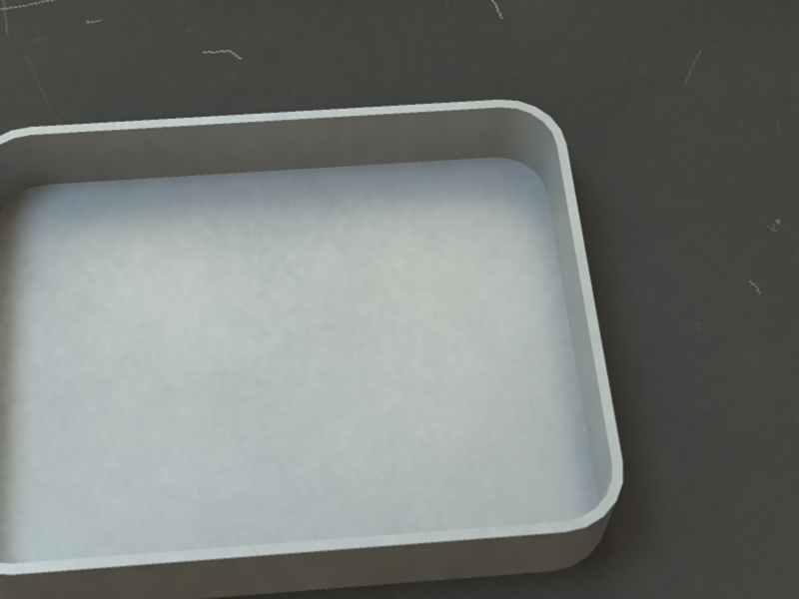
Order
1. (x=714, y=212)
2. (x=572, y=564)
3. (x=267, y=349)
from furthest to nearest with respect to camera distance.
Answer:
(x=714, y=212) > (x=267, y=349) > (x=572, y=564)

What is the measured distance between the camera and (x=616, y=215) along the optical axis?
34.8 centimetres

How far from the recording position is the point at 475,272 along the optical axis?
0.336m

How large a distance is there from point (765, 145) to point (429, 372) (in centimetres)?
10.6

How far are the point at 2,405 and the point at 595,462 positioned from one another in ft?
0.421

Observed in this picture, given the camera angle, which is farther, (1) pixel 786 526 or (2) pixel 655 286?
(2) pixel 655 286

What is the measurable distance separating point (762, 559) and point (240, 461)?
112mm

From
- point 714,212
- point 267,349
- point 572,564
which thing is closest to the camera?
point 572,564

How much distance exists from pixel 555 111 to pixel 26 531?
162 millimetres

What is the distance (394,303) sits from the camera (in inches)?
13.05

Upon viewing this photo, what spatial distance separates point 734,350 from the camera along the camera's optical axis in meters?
0.331

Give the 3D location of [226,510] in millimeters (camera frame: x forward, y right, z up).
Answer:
(306, -36, -44)

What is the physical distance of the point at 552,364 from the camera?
0.325 metres

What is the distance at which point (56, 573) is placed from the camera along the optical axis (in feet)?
0.916

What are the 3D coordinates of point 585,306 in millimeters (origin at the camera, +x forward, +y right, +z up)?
(309, 39, -2)

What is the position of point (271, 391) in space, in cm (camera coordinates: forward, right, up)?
(32.0, -2.8, -2.0)

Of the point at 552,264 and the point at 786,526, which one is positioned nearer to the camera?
the point at 786,526

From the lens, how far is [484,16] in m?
0.378

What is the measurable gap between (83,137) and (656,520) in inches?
6.02

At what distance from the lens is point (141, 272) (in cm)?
33.4

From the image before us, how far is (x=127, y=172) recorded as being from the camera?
0.344 meters
